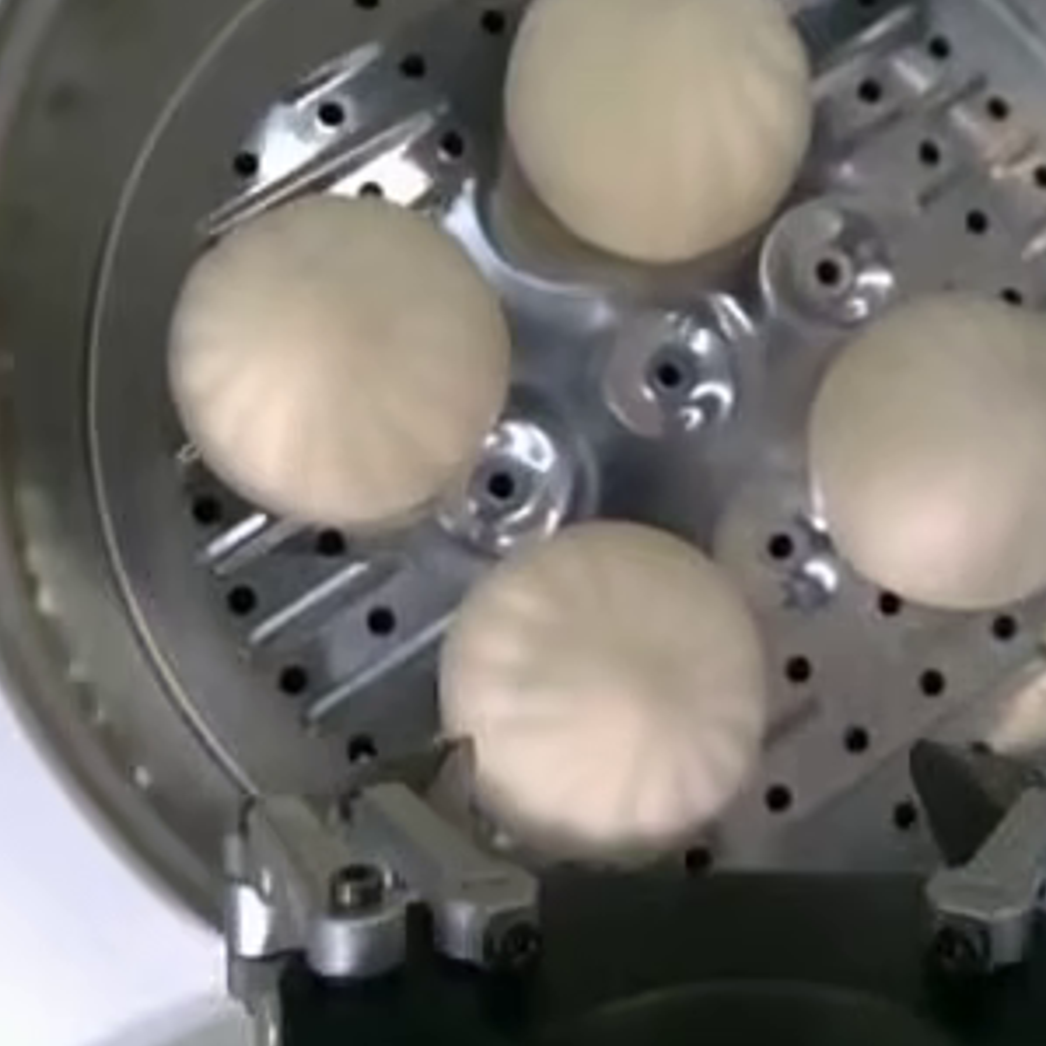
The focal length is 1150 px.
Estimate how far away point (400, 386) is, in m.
0.242
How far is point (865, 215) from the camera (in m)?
0.305
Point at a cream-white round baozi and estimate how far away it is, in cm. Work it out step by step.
Position in the image: (655, 71)
Edge pixels: (521, 167), (791, 33)
Size in pixels = sqrt((791 - 521)**2 + (167 - 33)**2) = 301 px
Physical size ~ 7.1 cm
Distance from the camera = focal length * physical size / size in pixels = 1150 * 7.1 / 301 = 27.1 cm
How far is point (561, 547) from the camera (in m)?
0.255
